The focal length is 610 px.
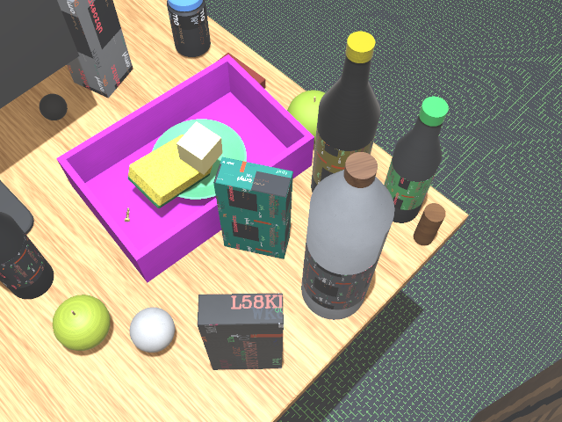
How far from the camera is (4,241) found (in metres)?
0.707

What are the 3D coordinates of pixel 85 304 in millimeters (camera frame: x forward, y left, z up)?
(761, 243, -116)

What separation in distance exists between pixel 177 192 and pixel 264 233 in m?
0.149

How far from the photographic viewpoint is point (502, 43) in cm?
194.2

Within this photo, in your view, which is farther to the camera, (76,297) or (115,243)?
(115,243)

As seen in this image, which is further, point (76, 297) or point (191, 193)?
point (191, 193)

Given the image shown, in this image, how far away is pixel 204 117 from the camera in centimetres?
97.3

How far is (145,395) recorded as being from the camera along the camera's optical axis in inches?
30.29

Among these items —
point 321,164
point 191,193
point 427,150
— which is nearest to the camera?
point 427,150

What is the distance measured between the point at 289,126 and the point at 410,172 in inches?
8.13

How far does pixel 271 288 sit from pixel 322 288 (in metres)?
0.121

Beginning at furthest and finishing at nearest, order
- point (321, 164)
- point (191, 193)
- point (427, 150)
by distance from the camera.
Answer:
point (191, 193) > point (321, 164) > point (427, 150)

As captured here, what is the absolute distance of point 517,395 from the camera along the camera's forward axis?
3.583 ft

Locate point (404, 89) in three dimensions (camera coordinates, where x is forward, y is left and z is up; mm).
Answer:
(1850, -373, 367)

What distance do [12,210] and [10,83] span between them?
194mm

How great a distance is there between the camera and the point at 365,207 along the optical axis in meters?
0.591

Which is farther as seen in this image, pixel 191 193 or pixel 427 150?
pixel 191 193

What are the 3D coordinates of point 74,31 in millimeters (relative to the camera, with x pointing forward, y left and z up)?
(875, 295, 257)

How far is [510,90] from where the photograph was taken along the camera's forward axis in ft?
6.076

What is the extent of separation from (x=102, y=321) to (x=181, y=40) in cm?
48.1

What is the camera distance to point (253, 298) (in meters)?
0.639

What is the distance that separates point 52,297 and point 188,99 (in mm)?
350

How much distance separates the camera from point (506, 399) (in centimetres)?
117.1
